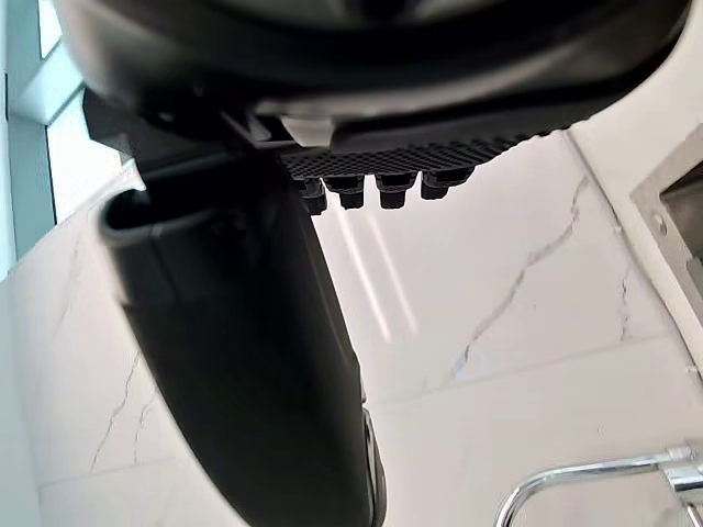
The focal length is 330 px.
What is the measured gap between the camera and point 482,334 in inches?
21.24

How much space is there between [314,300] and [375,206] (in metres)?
0.590

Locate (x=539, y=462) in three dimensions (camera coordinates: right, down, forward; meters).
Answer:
(0.268, 0.289, 0.492)

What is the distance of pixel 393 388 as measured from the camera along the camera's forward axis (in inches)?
23.39

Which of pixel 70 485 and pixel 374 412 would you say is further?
pixel 70 485

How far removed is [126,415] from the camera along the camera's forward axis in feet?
2.795

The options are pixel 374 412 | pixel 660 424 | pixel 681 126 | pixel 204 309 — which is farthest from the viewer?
pixel 374 412

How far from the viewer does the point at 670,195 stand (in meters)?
0.323

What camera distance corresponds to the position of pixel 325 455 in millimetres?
67

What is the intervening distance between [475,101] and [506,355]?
1.778ft

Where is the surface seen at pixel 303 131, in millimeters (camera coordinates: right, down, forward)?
(-10, -24, 59)

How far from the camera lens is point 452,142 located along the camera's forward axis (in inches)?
2.55

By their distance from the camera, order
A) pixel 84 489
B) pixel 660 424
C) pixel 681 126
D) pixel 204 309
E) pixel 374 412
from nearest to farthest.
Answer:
pixel 204 309, pixel 681 126, pixel 660 424, pixel 374 412, pixel 84 489

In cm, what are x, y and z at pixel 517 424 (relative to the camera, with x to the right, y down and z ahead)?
(24.3, 23.9, 50.8)

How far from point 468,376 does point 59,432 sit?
123.4 centimetres

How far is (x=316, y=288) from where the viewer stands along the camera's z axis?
0.065 m

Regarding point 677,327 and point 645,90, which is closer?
point 645,90

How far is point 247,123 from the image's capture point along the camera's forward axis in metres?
0.054

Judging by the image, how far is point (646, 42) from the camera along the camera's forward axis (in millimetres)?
43

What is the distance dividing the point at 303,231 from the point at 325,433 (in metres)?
0.040

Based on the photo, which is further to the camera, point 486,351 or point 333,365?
point 486,351

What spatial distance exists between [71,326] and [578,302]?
1.319 meters

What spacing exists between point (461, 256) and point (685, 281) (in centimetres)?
27.7
